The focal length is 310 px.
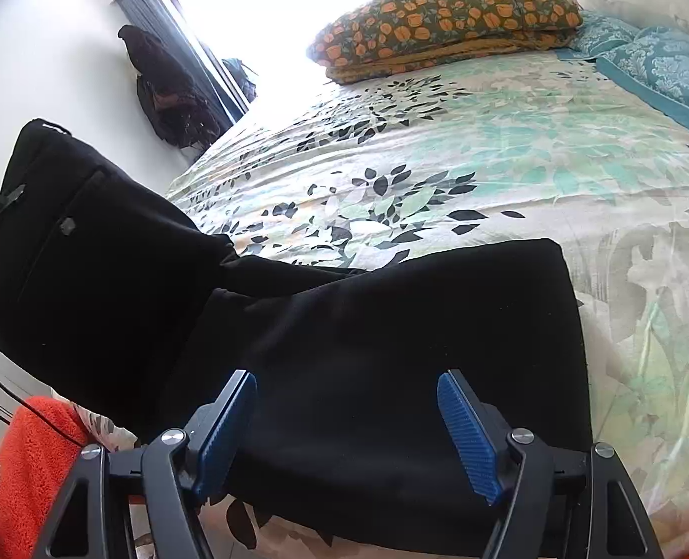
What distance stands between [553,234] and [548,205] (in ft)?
0.149

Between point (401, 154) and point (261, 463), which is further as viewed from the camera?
point (401, 154)

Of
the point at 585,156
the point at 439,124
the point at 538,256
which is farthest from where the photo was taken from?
the point at 439,124

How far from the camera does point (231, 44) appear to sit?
2.440 meters

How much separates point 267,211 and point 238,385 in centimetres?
39.0

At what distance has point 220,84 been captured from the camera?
92.47 inches

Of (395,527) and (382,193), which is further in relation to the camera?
(382,193)

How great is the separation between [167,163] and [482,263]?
285.4cm

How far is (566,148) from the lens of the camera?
287mm

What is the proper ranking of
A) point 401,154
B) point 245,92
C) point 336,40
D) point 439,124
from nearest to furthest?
point 401,154 < point 439,124 < point 336,40 < point 245,92

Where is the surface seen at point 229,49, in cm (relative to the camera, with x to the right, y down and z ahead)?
(-123.8, -250.8, 246.4)

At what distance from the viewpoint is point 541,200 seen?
24.6cm

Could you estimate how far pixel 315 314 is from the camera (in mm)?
209

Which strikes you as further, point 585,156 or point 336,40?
point 336,40

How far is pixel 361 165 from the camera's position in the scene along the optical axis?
440 mm

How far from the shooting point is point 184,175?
3.364ft

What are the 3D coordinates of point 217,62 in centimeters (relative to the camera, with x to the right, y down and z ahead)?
(-125.7, -218.5, 231.4)

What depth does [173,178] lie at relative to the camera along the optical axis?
2.342 metres

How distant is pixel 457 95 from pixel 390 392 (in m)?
0.657

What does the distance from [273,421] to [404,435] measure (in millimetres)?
82

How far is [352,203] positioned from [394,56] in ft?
2.637

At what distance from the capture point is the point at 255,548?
15.1 cm

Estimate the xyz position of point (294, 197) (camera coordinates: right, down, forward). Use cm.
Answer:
(-7.5, -12.3, 44.7)
